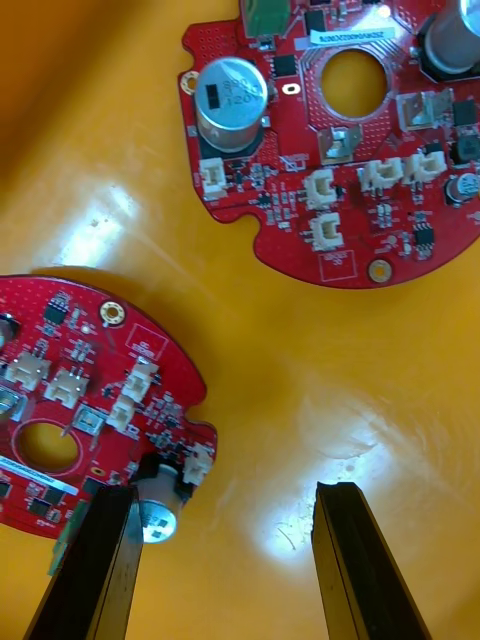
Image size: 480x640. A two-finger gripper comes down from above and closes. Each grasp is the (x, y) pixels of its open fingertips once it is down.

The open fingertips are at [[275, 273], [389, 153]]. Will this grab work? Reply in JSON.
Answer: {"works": false, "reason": "blocked"}

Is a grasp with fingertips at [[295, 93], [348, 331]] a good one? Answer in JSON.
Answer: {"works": false, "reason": "blocked"}

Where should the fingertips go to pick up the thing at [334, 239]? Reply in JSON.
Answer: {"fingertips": [[307, 150], [336, 276]]}

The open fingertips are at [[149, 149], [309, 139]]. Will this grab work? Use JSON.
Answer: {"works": true}

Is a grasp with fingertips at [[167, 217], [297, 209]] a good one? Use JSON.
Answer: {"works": false, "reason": "slips"}

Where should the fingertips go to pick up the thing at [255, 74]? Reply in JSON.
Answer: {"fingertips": [[153, 143], [304, 142]]}

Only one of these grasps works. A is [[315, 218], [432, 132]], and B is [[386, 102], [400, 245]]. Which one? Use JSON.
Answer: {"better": "B", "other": "slips"}

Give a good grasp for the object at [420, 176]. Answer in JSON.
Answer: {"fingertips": [[390, 118], [403, 228]]}

